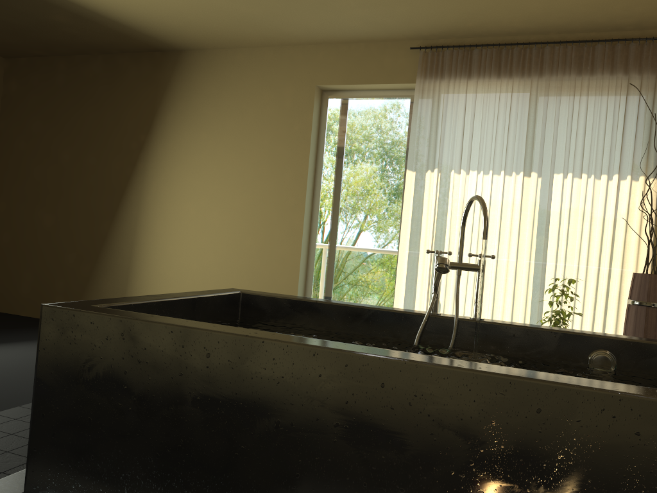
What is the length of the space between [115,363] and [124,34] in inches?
167

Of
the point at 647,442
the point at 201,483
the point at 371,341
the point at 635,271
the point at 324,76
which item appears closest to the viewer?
the point at 647,442

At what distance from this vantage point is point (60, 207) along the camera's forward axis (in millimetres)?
5679

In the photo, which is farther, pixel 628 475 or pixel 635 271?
pixel 635 271

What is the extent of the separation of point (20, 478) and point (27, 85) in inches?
199

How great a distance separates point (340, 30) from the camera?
4441 millimetres

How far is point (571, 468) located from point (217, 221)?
14.0 feet

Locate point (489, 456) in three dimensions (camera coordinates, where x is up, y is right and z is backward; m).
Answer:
(-0.44, 0.33, -1.16)

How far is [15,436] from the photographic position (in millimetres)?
2575

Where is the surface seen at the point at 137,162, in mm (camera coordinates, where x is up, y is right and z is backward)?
(716, -1806, -5383)

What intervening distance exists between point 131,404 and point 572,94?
372cm

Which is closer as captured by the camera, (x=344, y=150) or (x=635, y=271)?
(x=635, y=271)

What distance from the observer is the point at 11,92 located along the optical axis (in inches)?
235

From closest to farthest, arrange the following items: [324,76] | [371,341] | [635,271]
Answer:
1. [371,341]
2. [635,271]
3. [324,76]

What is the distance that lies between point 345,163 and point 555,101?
170 centimetres

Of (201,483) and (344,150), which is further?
(344,150)

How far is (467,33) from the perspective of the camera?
4.28 metres

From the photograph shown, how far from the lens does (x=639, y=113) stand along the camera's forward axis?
3.91m

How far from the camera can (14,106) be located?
5.95 m

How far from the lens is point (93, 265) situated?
18.1 feet

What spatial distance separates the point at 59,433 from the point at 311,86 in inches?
149

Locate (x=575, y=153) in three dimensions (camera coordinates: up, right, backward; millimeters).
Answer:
(597, 1751, -4038)

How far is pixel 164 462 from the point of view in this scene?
1421mm
